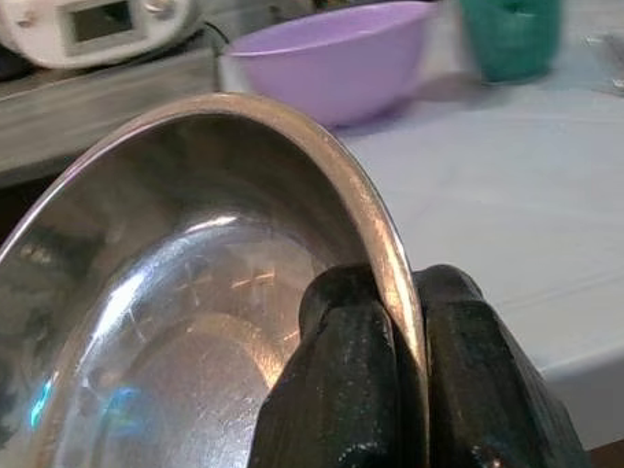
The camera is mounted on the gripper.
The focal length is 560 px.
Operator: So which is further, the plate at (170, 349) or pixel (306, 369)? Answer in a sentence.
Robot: The plate at (170, 349) is more distant.
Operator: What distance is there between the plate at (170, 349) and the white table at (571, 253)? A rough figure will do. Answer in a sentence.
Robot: I'd say 14 centimeters.
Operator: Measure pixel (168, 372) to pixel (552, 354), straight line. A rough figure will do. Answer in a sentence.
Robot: It comes to 11 centimeters.
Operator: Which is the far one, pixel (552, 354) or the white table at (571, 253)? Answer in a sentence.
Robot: The white table at (571, 253) is deeper.
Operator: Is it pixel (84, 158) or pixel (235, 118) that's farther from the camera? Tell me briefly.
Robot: Pixel (84, 158), I'd say.
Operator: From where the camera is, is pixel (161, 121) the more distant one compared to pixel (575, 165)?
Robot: No.
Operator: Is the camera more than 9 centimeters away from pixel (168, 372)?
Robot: Yes.
